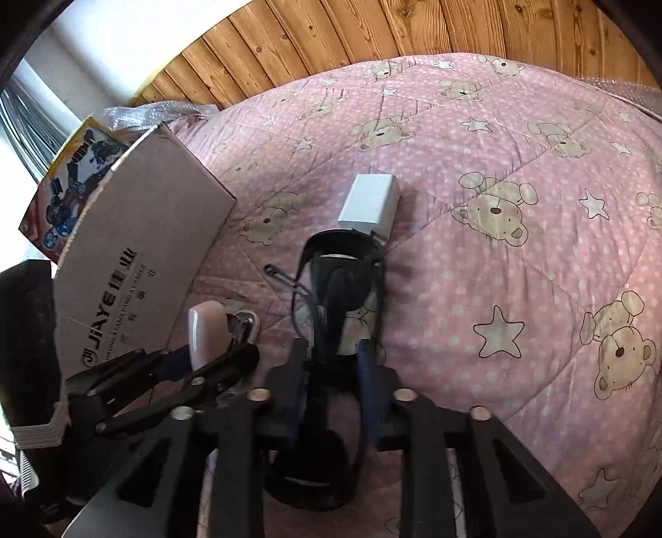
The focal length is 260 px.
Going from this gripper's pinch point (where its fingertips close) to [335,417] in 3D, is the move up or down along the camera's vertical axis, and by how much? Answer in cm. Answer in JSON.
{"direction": "down", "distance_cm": 3.6}

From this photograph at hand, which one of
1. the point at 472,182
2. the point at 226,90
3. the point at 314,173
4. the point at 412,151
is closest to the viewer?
the point at 472,182

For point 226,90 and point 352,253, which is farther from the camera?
point 226,90

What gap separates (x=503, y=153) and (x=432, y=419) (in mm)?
196

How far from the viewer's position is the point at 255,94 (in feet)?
1.47

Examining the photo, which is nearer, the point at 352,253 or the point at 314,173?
the point at 352,253

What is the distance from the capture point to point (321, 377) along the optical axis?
116mm

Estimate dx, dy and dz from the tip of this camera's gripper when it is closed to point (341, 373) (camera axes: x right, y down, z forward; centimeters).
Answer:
(0.4, 0.9, -1.0)

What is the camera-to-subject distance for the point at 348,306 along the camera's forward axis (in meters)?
0.13

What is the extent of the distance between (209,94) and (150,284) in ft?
1.88

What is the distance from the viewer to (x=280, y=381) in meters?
0.09

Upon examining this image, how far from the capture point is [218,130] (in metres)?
0.40

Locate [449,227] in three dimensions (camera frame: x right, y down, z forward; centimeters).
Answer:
(7.3, -3.2, 14.2)

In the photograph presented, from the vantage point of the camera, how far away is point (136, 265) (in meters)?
0.16

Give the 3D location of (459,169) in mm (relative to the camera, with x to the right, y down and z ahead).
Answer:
(95, -81, 157)

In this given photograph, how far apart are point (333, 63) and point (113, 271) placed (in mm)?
469

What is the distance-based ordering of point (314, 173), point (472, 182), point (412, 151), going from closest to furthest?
1. point (472, 182)
2. point (412, 151)
3. point (314, 173)

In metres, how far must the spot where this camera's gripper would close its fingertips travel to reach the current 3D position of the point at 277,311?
0.05

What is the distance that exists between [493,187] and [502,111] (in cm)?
12.2

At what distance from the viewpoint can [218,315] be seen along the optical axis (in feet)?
0.45

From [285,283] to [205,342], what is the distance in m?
0.07

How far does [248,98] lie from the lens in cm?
46.2

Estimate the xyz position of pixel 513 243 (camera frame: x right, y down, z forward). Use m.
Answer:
(0.108, -0.022, 0.121)

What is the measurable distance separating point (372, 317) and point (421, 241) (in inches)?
2.20

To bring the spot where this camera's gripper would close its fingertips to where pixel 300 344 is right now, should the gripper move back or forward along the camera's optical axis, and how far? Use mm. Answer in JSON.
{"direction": "back", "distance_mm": 18}

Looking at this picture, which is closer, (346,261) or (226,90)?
(346,261)

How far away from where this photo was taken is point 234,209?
24.1cm
